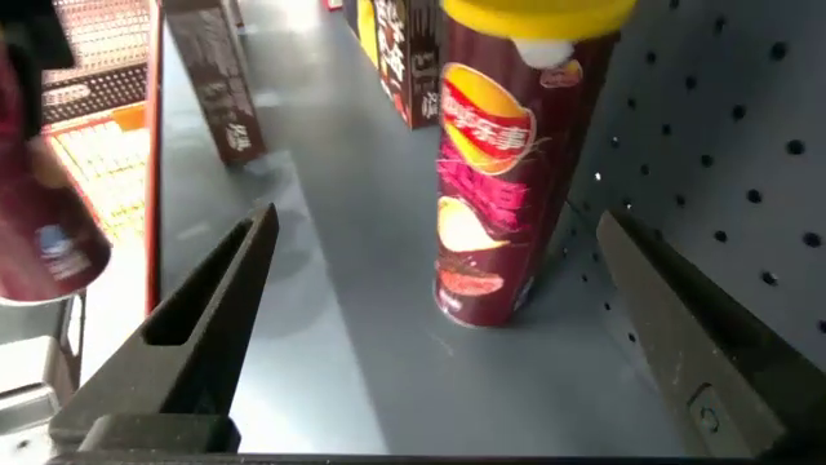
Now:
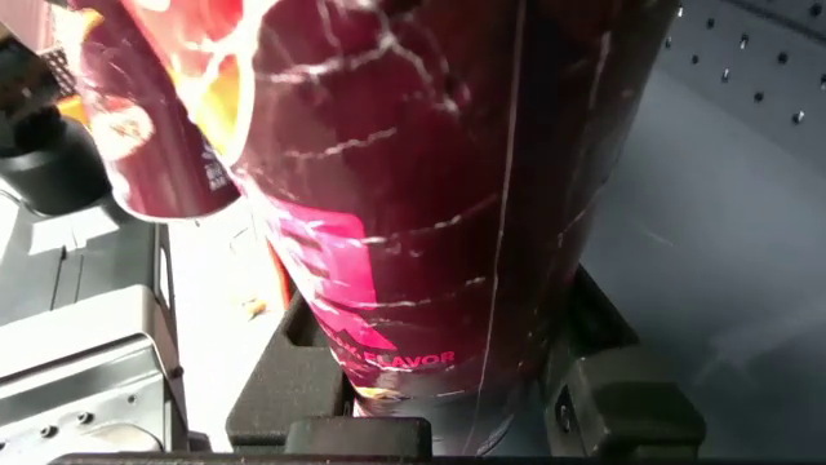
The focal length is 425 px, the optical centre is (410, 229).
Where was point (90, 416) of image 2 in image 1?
out of view
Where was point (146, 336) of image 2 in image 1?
[46, 385]
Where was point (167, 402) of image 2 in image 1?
[59, 446]
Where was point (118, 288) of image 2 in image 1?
[26, 338]
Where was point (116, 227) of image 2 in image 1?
hidden
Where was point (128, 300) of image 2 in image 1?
[34, 351]
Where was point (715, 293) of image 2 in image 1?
[478, 392]
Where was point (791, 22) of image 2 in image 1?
hidden
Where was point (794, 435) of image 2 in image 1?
out of view
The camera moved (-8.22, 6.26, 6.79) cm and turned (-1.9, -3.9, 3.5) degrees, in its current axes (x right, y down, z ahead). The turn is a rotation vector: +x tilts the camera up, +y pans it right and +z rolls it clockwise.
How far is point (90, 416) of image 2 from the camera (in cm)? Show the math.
In image 1: out of view, so can't triangulate
Depth by eye ≈ 33.6 cm
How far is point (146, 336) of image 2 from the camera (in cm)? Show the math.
In image 1: (46, 385)
Lens distortion: small
Corrected for the turn = (46, 385) rotated by (1.9, 3.9, -3.5) degrees = (106, 381)
Shift in y = 381 − 336 = 45 px
Pixels from centre = 381 − 229 = 152 px
Depth = (focal length × move down − pixels from centre × move ahead) / shift = (425 × 6.26 − 152 × 6.79) / 45 = (2660.5 − 1032.08) / 45 = 1628.42 / 45 = 36.2 cm
